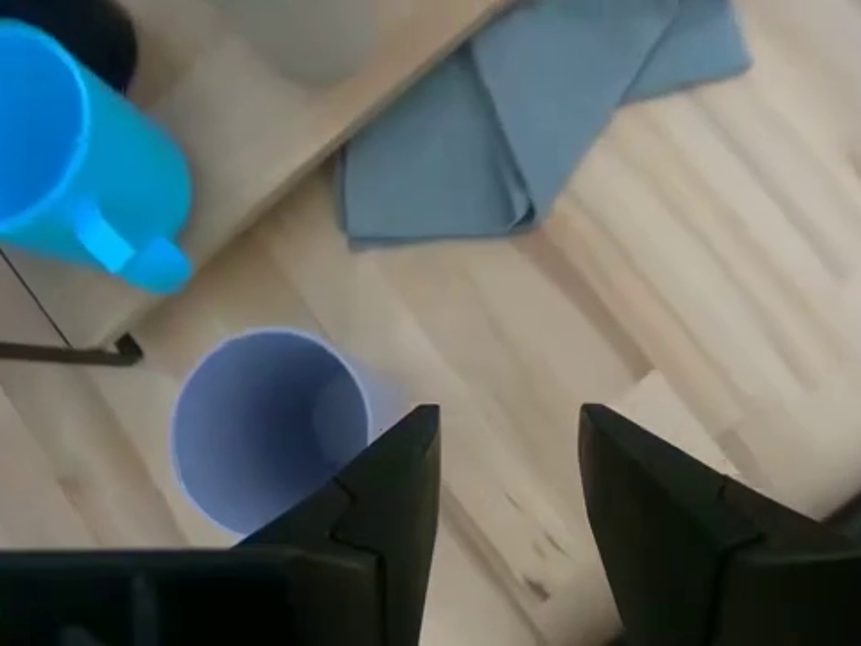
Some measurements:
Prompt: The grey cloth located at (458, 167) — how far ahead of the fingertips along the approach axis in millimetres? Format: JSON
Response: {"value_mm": 258}

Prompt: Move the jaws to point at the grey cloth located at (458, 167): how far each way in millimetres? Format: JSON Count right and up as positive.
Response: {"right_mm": -15, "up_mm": 23}

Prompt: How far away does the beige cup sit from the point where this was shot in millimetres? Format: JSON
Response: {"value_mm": 321}

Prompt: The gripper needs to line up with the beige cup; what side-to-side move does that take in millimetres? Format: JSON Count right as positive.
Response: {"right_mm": -95}

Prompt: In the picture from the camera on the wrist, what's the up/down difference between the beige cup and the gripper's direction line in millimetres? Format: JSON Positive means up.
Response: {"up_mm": 94}

